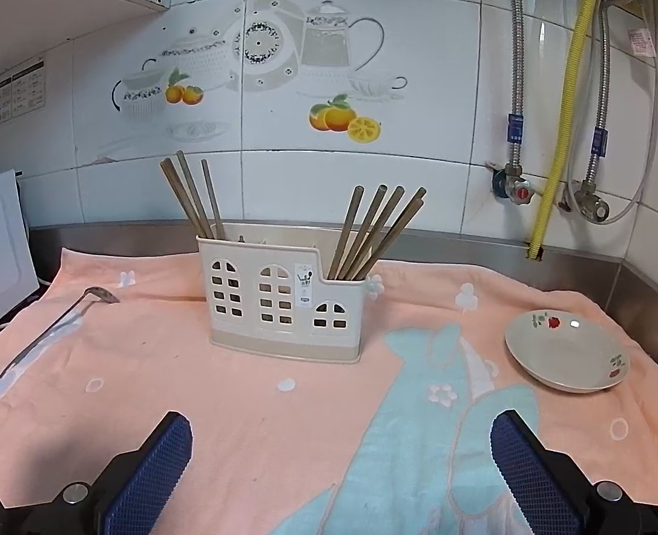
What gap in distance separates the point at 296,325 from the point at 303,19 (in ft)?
1.36

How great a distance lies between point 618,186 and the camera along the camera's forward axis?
459 mm

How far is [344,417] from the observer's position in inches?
13.72

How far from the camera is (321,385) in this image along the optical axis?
394 millimetres

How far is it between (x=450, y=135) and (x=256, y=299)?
34.2cm

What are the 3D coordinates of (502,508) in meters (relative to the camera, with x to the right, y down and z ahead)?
(0.146, 0.198, 0.239)

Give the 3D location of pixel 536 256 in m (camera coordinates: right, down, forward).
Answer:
(0.318, -0.024, 0.512)

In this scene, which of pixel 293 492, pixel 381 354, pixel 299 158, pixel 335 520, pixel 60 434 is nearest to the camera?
pixel 335 520

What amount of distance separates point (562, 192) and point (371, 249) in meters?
0.36

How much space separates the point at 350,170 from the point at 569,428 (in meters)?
0.44

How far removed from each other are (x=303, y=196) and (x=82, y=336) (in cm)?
38.2

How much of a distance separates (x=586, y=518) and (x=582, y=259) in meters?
0.57

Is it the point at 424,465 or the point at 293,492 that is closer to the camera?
the point at 293,492

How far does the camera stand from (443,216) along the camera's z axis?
1.740ft

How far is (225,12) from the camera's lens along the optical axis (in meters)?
0.44

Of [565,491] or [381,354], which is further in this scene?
[381,354]

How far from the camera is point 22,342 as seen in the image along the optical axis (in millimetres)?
401

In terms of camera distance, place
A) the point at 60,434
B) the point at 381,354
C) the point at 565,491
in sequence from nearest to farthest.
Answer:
the point at 565,491 < the point at 60,434 < the point at 381,354

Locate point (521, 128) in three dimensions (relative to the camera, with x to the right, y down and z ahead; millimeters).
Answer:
(255, -195, 429)

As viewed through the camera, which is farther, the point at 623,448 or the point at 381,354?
the point at 381,354

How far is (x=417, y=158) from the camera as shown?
1.647 feet

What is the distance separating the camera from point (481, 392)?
38.1cm

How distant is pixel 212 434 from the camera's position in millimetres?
318
